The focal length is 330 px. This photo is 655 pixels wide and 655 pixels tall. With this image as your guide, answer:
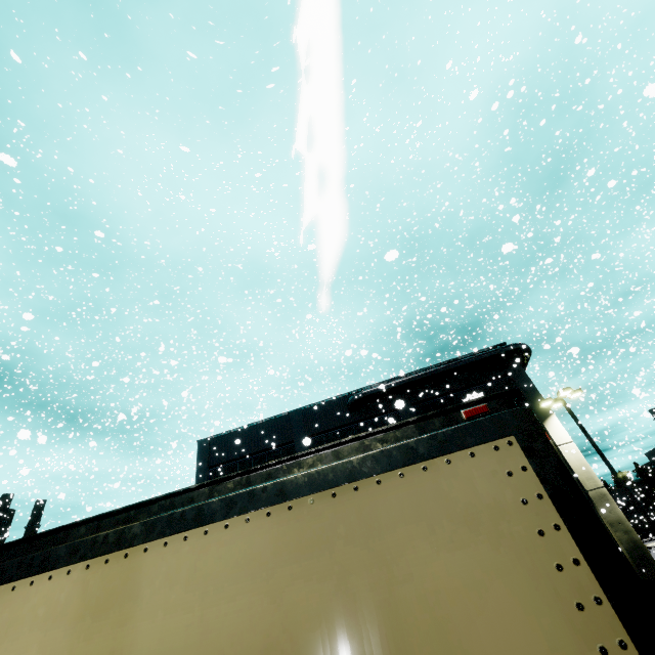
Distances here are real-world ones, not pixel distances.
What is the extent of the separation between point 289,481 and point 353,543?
1.45 ft

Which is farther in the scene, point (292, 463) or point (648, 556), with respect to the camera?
point (648, 556)

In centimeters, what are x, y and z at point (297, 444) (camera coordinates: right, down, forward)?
(-220, 855, 2389)

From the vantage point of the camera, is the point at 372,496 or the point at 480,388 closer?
the point at 372,496

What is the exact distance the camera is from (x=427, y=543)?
1.46m

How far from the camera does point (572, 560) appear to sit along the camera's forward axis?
130 cm

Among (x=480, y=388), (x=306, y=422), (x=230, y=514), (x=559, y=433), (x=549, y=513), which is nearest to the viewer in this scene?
(x=549, y=513)

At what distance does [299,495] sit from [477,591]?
867mm

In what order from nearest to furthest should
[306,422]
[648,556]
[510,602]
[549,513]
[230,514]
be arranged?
[510,602]
[549,513]
[230,514]
[648,556]
[306,422]

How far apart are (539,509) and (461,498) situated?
12.5 inches

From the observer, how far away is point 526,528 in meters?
1.39

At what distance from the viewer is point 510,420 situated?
5.39ft

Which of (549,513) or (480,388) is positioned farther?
(480,388)

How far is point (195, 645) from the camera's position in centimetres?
148

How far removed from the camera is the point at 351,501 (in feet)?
5.38

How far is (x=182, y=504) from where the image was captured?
1.91 m

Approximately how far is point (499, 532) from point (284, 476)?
1079 millimetres

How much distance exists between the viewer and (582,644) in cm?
117

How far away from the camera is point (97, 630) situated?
63.7 inches

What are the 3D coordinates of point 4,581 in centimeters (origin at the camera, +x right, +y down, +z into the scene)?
(-186, 146, 188)

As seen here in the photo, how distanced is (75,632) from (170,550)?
56 centimetres

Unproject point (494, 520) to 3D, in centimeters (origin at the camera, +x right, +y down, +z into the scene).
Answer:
(74, 85, 144)

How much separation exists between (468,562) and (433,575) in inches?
6.2
